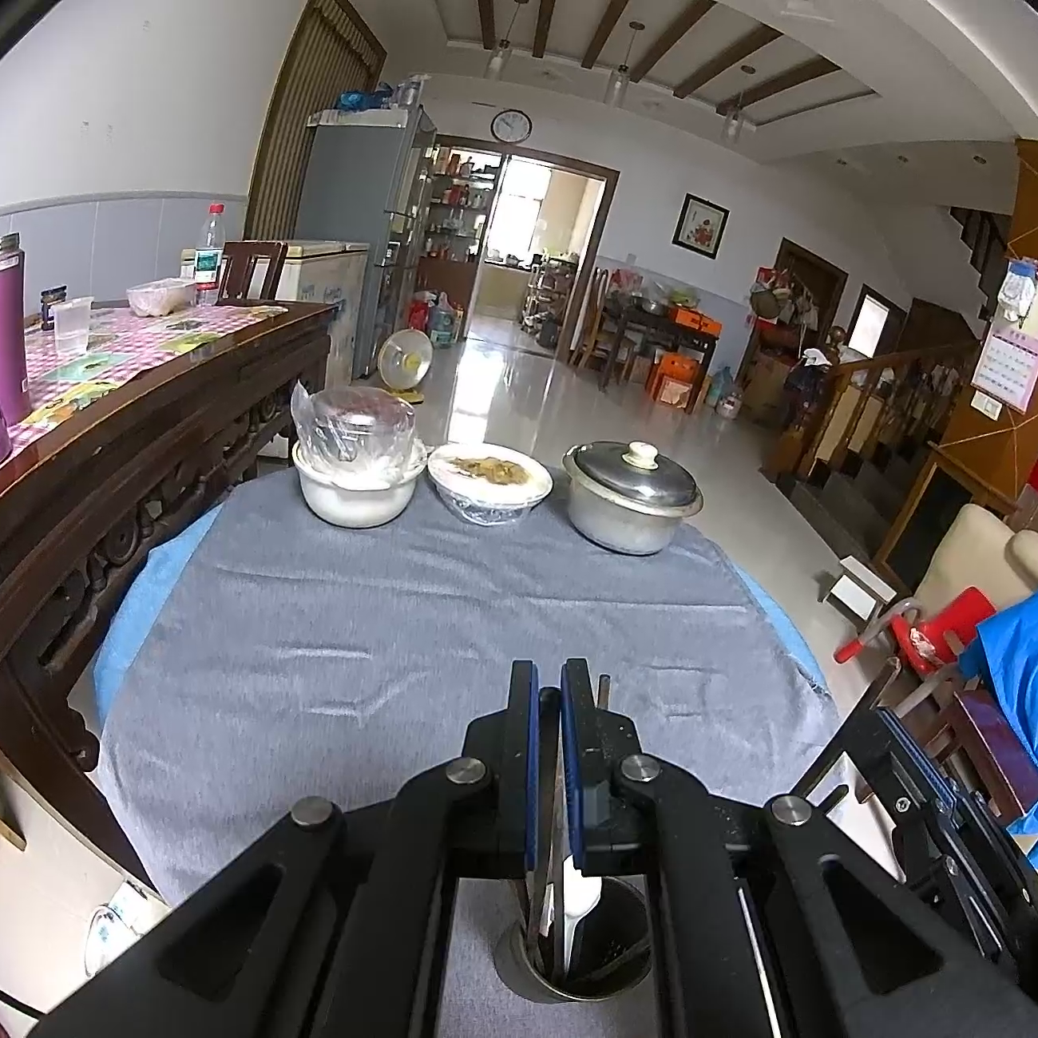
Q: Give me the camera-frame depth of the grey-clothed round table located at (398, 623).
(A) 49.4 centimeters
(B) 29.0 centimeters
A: (A)
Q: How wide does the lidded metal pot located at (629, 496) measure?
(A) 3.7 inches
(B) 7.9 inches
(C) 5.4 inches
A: (B)
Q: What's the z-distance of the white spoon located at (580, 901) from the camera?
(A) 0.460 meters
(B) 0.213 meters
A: (B)
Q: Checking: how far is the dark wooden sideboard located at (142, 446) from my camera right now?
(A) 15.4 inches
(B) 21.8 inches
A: (A)
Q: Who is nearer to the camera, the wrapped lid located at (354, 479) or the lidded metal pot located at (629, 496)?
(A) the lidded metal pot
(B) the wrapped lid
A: (B)
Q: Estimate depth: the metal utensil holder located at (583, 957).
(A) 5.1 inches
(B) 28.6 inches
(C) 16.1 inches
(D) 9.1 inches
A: (D)
